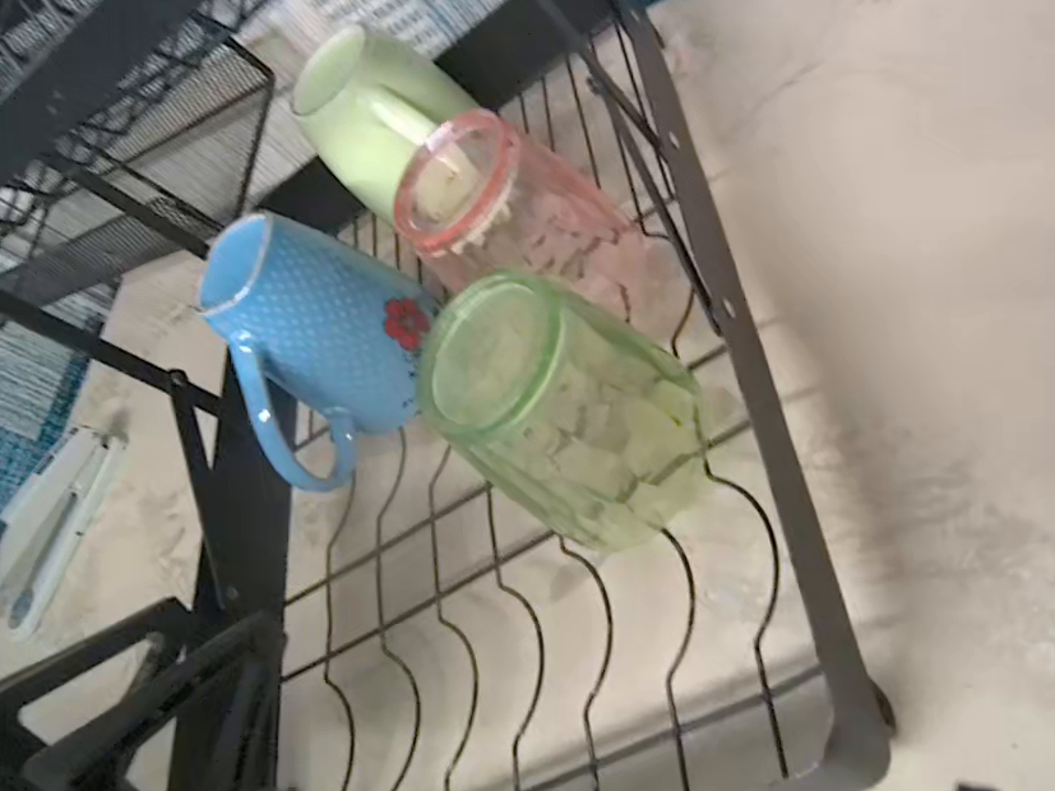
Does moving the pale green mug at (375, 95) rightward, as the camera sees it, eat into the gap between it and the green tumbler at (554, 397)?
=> yes
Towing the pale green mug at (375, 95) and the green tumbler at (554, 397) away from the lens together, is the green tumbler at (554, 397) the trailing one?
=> yes
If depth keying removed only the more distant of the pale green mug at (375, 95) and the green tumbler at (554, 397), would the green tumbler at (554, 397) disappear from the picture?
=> no
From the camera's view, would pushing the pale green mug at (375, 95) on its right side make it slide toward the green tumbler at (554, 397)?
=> no
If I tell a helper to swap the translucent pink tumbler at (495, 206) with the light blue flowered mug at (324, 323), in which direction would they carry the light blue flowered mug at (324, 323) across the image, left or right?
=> right
